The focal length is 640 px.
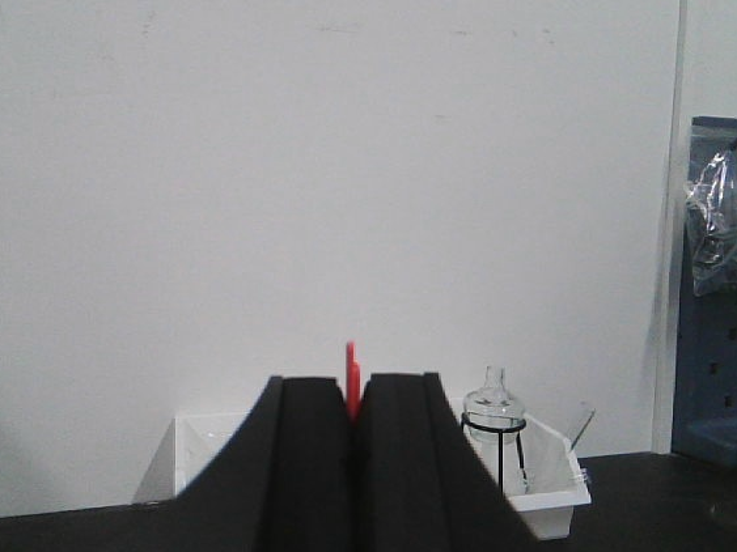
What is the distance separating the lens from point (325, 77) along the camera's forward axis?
2.809 ft

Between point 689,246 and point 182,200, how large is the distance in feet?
2.480

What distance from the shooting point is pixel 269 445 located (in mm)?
92

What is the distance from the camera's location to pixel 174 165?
31.90 inches

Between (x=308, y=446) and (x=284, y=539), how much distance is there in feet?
0.058

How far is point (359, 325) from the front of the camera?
91.2 centimetres

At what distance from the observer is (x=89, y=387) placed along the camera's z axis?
80.8cm

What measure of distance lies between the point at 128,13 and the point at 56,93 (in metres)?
0.130

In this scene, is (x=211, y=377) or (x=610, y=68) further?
(x=610, y=68)

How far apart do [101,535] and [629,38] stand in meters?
0.995

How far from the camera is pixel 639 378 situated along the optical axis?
107.6 cm

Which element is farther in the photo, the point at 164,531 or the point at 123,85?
the point at 123,85

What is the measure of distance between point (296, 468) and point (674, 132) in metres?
1.090

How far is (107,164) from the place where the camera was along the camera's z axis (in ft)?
2.579

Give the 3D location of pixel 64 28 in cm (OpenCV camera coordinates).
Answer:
(-36.0, -29.5, 75.6)

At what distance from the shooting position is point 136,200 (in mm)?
801

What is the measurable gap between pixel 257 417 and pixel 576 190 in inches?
38.13

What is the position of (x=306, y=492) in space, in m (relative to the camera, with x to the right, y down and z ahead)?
(-0.008, 0.029, 0.088)

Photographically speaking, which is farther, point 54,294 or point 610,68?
point 610,68

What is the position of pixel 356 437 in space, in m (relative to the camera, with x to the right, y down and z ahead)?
(-0.002, 0.024, 0.099)

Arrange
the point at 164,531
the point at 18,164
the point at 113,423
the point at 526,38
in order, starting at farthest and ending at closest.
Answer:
the point at 526,38 > the point at 113,423 > the point at 18,164 > the point at 164,531

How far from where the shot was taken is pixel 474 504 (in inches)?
3.23

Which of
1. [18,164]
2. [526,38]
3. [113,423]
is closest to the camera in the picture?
[18,164]
